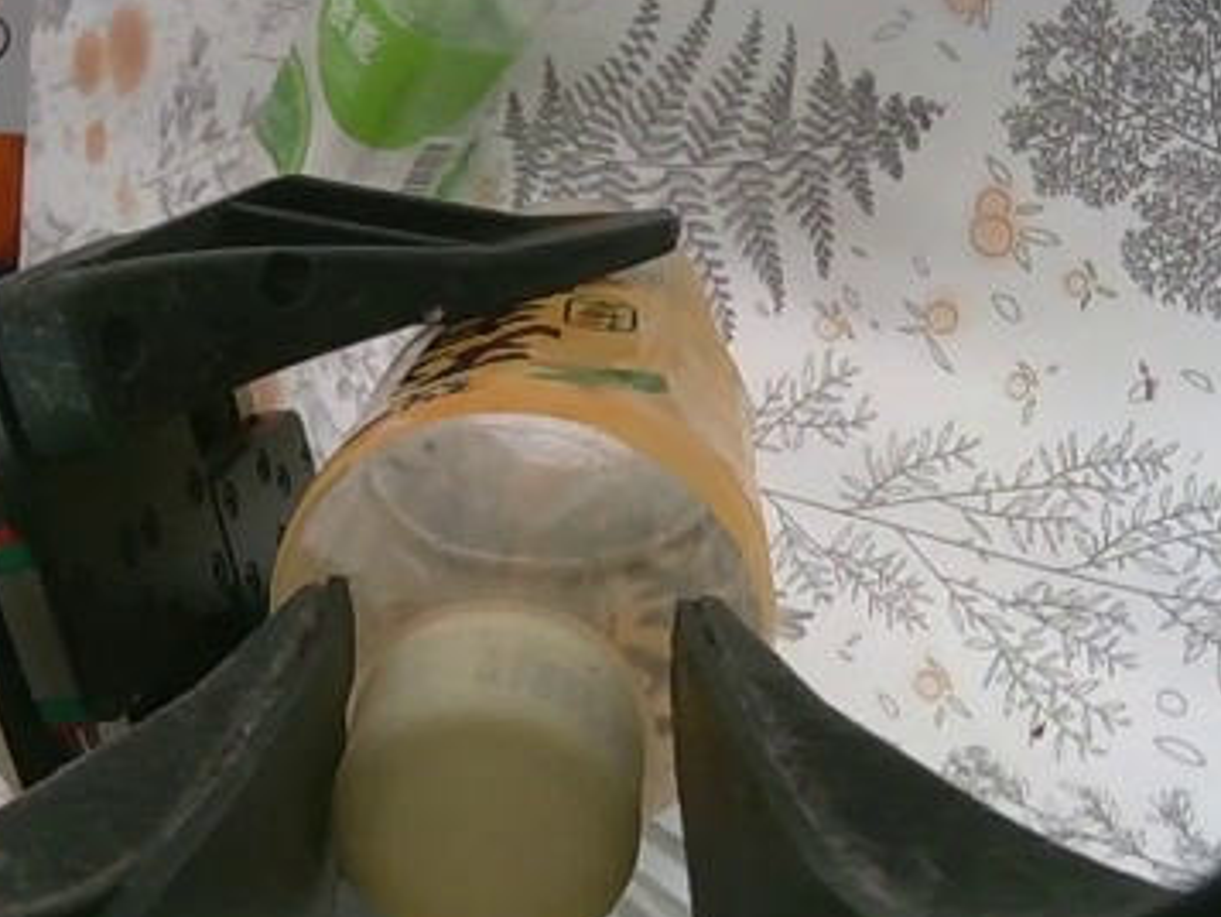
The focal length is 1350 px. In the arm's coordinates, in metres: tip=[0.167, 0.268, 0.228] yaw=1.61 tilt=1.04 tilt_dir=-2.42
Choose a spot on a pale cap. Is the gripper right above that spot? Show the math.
Pale cap: at (490, 809)
Going straight down, the gripper lands at: (568, 603)
Error right in the image ≈ 0.018 m, after correcting for the viewing angle (in raw pixels, the point is left of the landing spot)
Error up in the image ≈ -0.012 m
Image right, in the arm's axes = (cos(yaw), sin(yaw)) = (cos(1.61), sin(1.61)) = (-0.039, 0.999)
Image up, in the arm's axes = (-sin(yaw), cos(yaw)) = (-0.999, -0.039)
Move = error right * image right + error up * image up = 0.018 * (-0.039, 0.999) + (-0.012) * (-0.999, -0.039) = (0.011, 0.018) m
New position = tip + move = (0.167, 0.268) + (0.011, 0.018) = (0.178, 0.286) m
Length of the move = sqrt(0.011^2 + 0.018^2) = 0.021 m
Lined up (within 0.02 m)? 0.021 >= 0.02, so no
